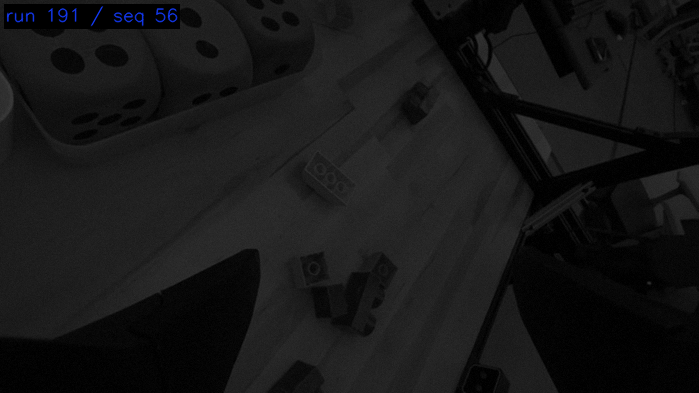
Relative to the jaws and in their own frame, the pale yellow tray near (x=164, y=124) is 0.169 m left, 0.014 m up and 0.202 m forward.
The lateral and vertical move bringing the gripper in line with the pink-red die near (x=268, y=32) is 0.085 m left and 0.088 m up.
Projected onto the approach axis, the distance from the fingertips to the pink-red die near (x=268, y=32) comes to 0.246 m.
